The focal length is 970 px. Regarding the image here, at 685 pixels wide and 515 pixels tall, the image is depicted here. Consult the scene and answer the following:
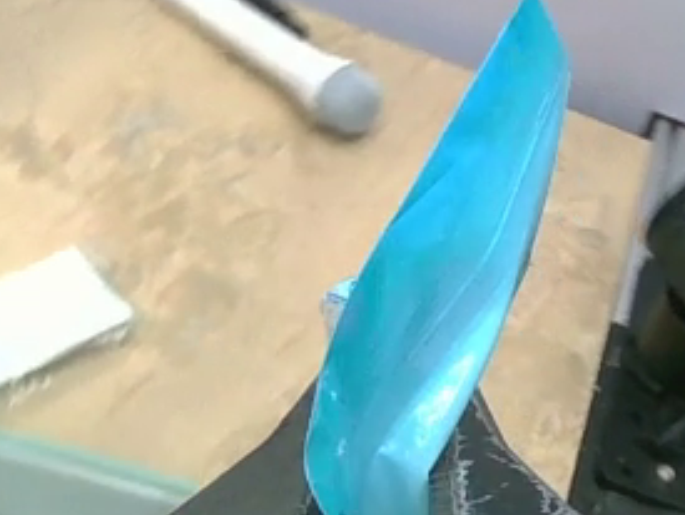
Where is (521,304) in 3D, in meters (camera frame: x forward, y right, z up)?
(0.616, 0.115, -0.030)

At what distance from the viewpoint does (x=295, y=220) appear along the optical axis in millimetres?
633

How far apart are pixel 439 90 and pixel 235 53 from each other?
16.2 cm

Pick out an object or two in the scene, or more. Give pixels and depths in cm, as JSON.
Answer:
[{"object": "blue packet", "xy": [439, 339], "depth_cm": 9.5}]

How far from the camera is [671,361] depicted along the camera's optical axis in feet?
1.811

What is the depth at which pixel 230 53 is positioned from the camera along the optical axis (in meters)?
0.756

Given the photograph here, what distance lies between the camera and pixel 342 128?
2.277 ft

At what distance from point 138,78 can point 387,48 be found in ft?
0.691

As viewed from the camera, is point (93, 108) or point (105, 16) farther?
point (105, 16)

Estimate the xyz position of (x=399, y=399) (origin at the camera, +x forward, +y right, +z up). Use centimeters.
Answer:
(9.3, 0.6, -1.3)

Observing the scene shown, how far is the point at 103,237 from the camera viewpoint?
1.948ft

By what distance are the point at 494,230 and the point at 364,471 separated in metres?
0.027

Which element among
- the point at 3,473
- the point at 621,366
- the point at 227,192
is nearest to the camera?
the point at 3,473

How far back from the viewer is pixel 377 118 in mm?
702

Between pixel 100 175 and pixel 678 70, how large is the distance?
0.459 meters

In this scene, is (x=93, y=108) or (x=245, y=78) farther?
(x=245, y=78)

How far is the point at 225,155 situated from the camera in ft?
2.190

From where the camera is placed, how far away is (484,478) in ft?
0.314
